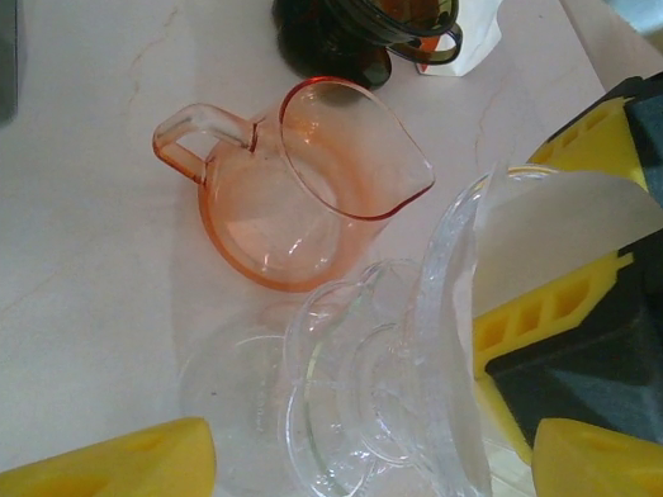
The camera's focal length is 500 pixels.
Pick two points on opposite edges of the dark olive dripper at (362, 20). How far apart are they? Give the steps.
True span ≈ 12.1 cm
Edges: (275, 20), (454, 20)
Span in the image = 454 − 275 = 179 px
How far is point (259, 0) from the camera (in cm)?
34.4
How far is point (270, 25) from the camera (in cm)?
34.2
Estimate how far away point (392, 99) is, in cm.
38.9
